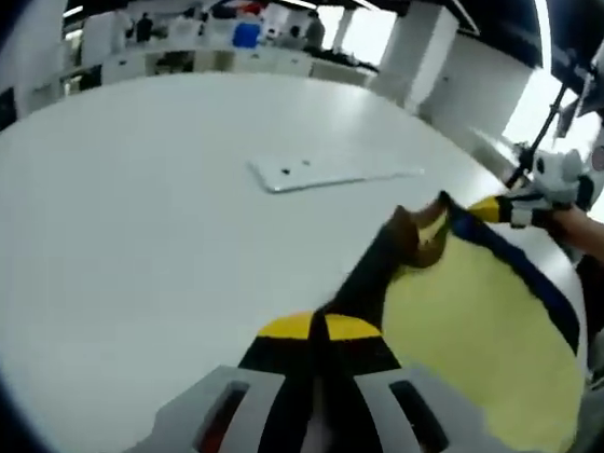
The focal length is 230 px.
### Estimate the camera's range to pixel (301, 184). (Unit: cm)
23.3 cm

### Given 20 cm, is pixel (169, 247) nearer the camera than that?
yes

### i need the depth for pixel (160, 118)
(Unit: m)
0.283 m

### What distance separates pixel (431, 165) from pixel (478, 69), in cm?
464.0 cm

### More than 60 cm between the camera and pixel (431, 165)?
no

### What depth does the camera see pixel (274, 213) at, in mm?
198 mm

